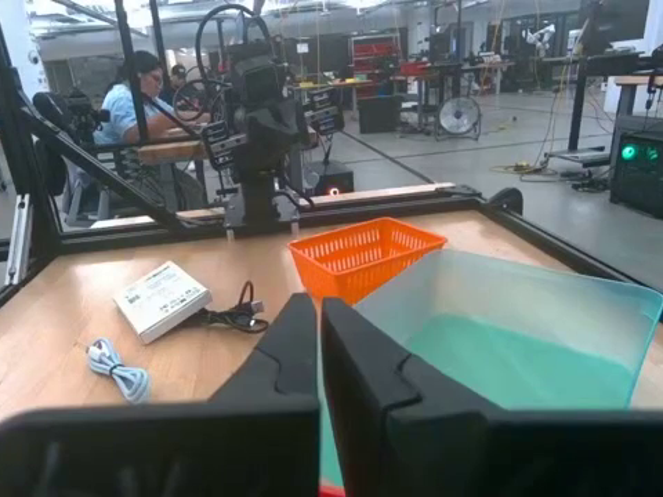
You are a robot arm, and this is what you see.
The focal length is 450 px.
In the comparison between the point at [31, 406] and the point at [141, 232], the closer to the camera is the point at [31, 406].
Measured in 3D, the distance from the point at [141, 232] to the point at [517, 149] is 14.4 feet.
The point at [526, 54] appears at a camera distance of 14.2 feet.
